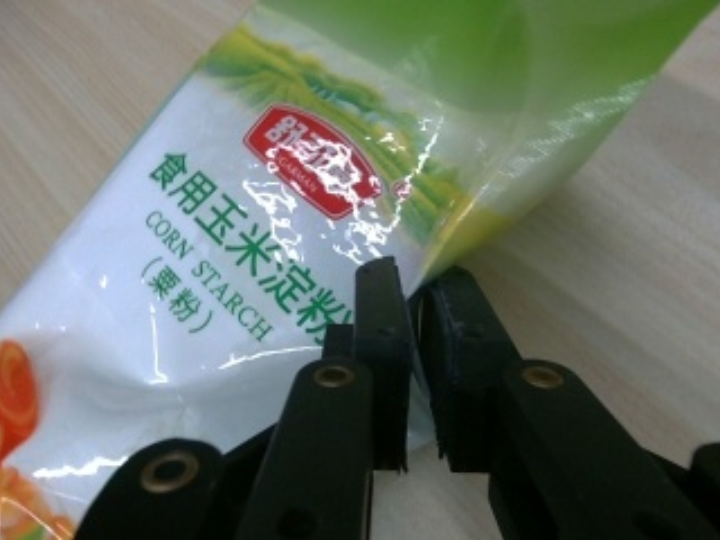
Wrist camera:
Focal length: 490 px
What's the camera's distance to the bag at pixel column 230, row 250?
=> The camera is 12.3 cm from the bag at pixel column 230, row 250.
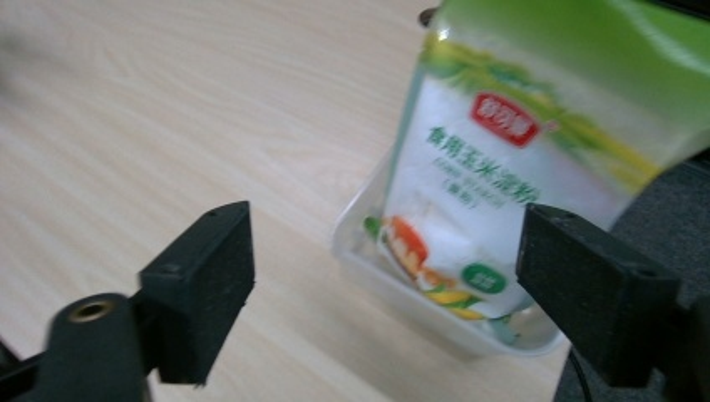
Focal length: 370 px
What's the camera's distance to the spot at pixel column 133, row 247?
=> The camera is 30.4 cm from the spot at pixel column 133, row 247.
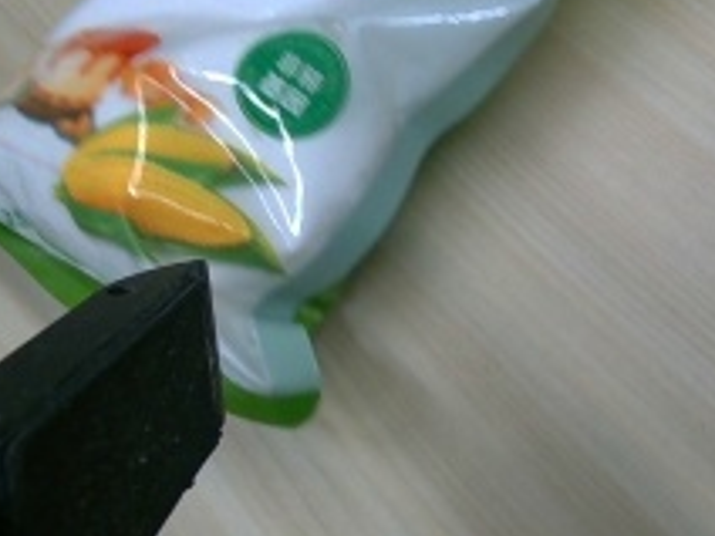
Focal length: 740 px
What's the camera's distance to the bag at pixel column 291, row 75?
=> The camera is 16.7 cm from the bag at pixel column 291, row 75.
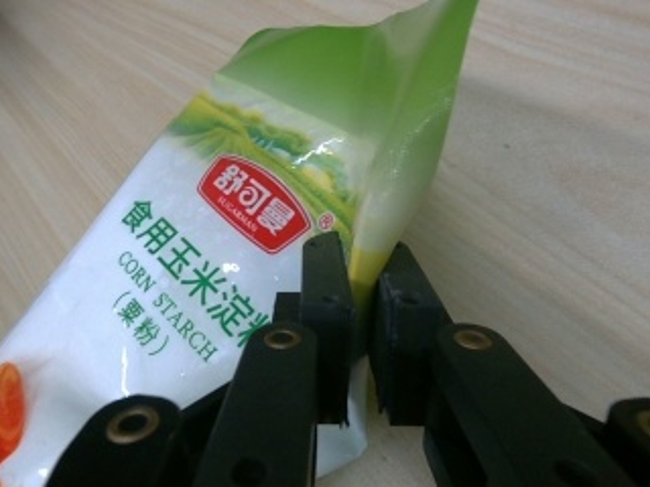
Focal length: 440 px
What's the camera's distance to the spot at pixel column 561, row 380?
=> The camera is 11.2 cm from the spot at pixel column 561, row 380.
